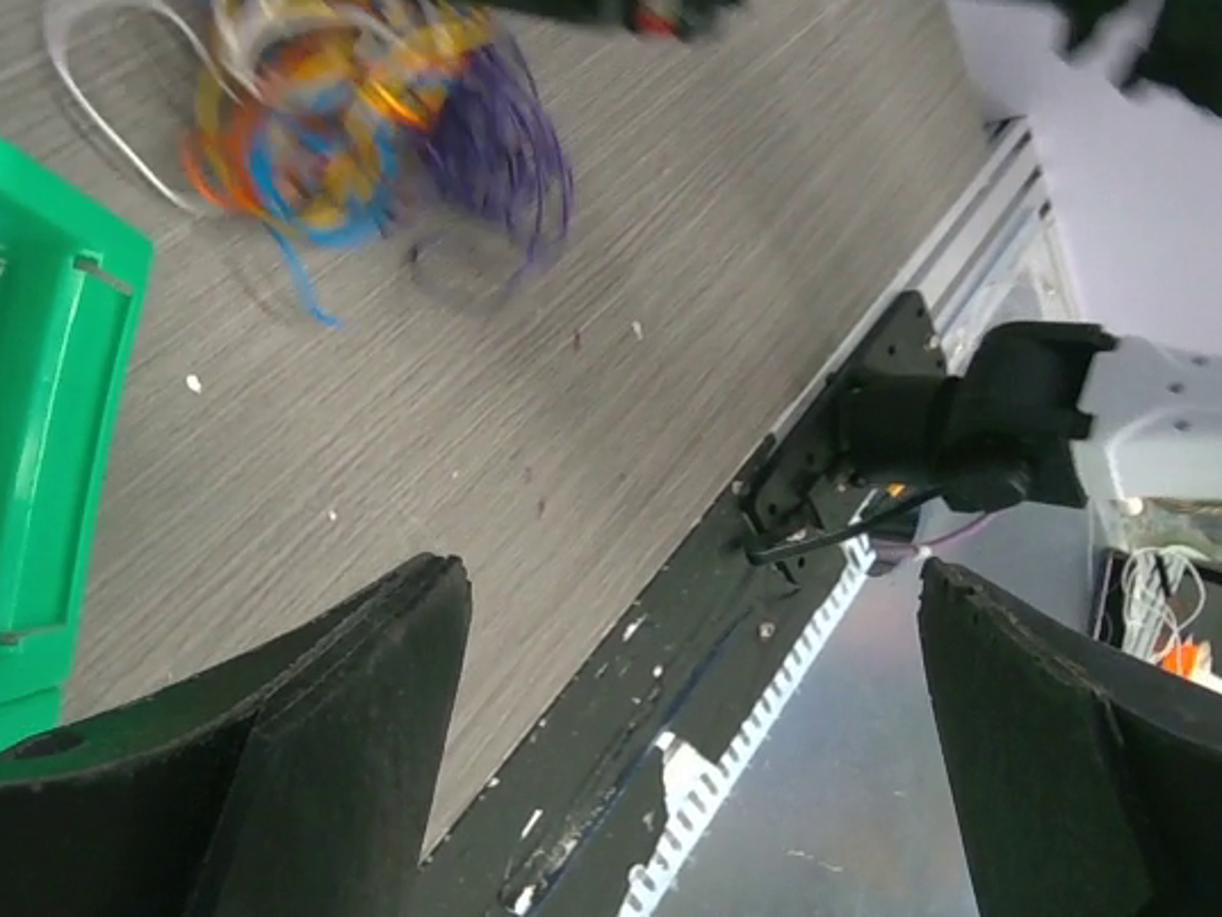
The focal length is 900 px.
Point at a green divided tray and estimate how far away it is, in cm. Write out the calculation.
Pixel: (62, 268)
Edge pixels: (66, 183), (66, 680)
Span in the image = 680 - 183 = 497 px
Real span ≈ 12.3 cm
Distance = focal length · real span / span in the image = 900 · 12.3 / 497 = 22.3 cm
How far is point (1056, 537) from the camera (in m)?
0.759
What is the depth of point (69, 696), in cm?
25.7
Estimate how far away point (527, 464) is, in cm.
36.8
